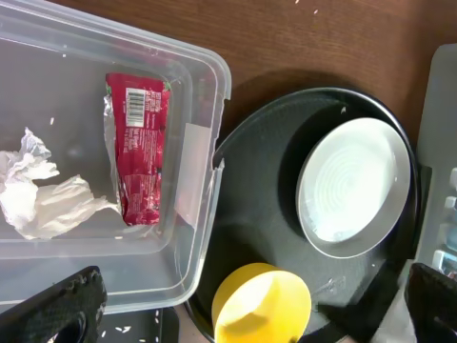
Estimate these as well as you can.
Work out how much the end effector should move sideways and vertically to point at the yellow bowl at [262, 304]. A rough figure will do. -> 1 cm to the right and 25 cm down
